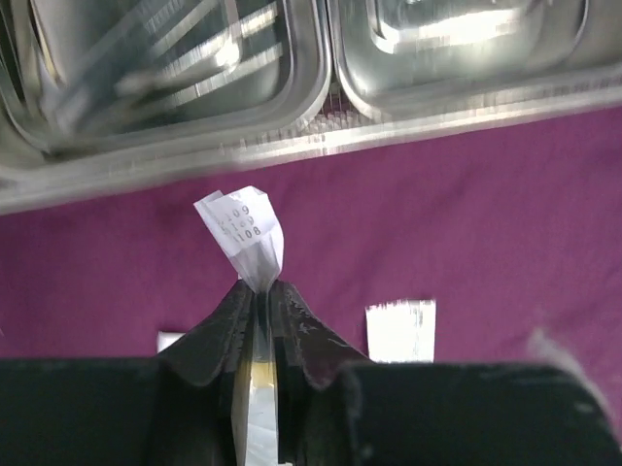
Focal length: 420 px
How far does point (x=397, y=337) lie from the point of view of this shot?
11.1 in

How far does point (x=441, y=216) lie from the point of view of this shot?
10.4 in

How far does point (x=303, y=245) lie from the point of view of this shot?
9.9 in

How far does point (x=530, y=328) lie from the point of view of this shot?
12.1 in

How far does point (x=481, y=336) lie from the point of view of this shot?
11.8 in

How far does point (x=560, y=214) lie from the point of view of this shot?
11.1 in

